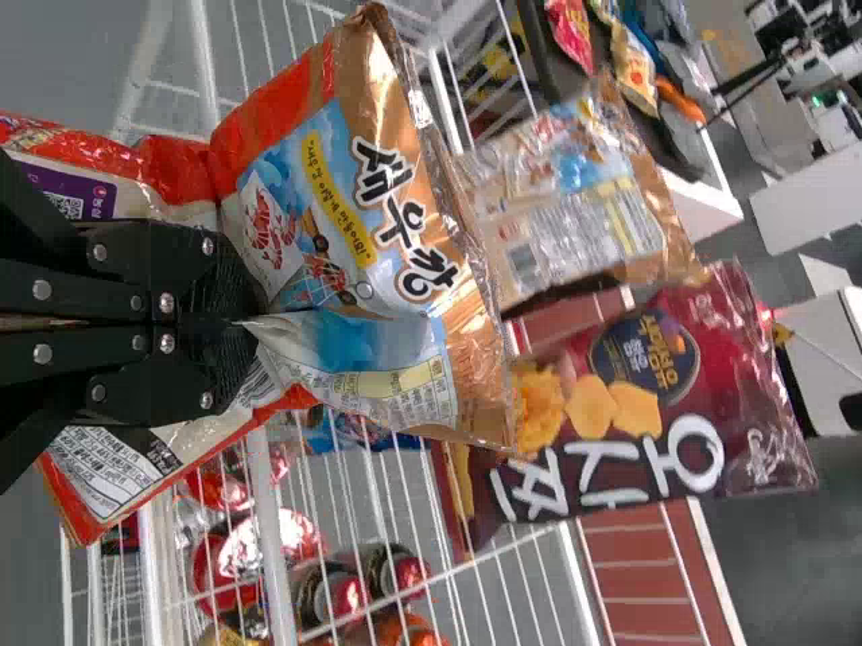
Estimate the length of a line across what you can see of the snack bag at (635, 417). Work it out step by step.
Real size ~ 24.0 cm
Opposite edges: (437, 482), (777, 371)
Apparent size = sqrt((777 - 437)**2 + (482 - 371)**2) = 358 px
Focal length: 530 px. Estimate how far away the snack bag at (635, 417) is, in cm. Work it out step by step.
Distance from the camera = focal length * real size / apparent size = 530 * 24.0 / 358 = 35.5 cm
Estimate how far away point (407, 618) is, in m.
0.483
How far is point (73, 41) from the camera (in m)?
1.320
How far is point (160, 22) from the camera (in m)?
0.472
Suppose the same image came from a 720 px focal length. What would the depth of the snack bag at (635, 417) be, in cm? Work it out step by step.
Distance from the camera = focal length * real size / apparent size = 720 * 24.0 / 358 = 48.3 cm
